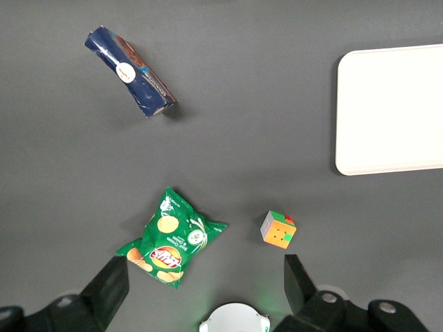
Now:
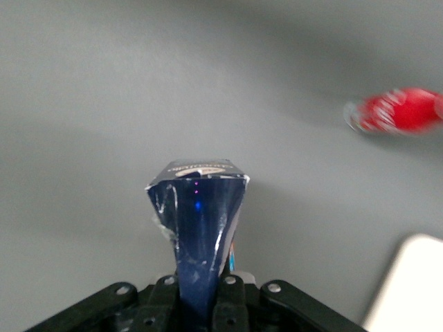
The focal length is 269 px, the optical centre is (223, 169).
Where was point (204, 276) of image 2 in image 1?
moved
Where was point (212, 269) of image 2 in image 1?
moved
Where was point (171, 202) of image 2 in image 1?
moved
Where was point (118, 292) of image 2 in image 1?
on the gripper
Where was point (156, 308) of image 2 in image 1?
on the gripper
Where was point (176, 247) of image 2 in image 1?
moved
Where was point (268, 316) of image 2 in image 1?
on the gripper
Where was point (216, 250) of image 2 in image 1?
moved
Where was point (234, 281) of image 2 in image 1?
on the gripper
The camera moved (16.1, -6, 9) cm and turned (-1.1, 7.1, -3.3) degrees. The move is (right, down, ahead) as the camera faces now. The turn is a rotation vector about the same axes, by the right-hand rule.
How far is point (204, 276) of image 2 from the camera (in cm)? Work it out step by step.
Same point in image 1: it moved, so can't triangulate
Depth ≈ 10.5 cm
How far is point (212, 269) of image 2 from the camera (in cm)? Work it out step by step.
Same point in image 1: it moved, so can't triangulate
Depth ≈ 10.6 cm
